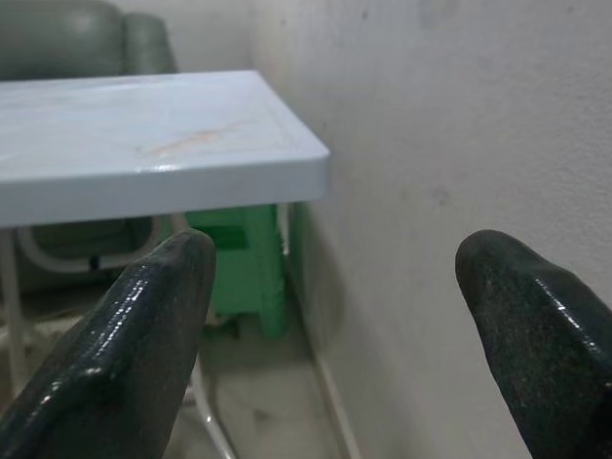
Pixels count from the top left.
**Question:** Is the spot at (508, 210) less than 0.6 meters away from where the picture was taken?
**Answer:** Yes

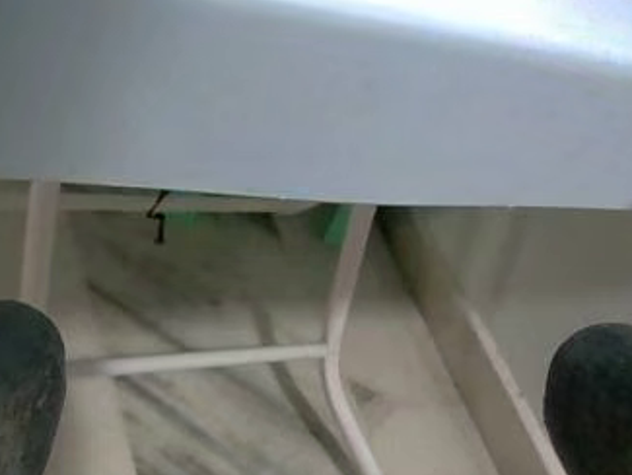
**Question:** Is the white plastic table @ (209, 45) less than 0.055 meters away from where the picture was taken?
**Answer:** No

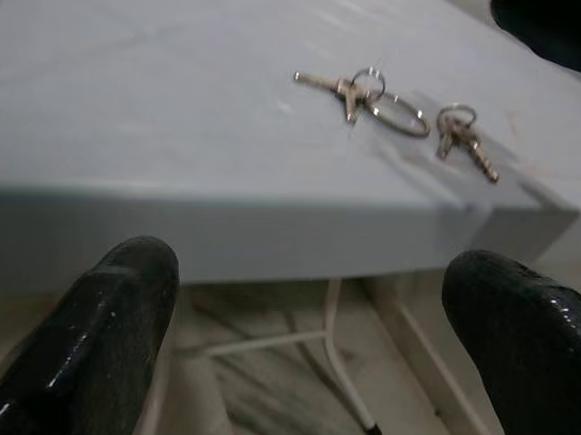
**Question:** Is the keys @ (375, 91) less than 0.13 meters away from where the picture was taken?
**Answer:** No

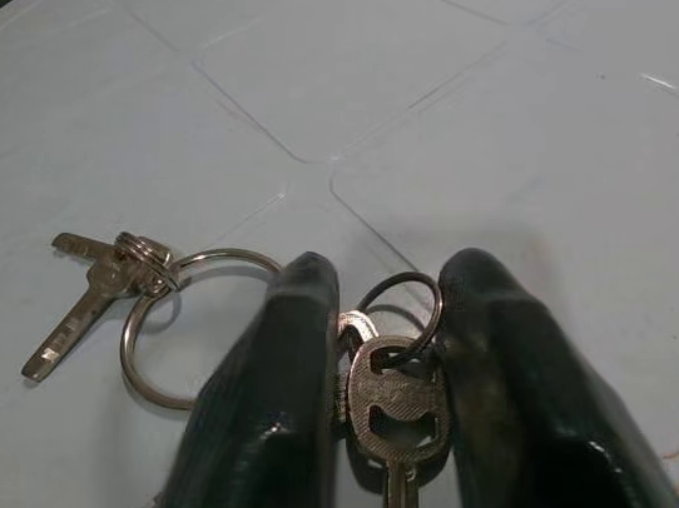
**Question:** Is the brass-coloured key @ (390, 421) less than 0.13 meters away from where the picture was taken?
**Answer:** Yes

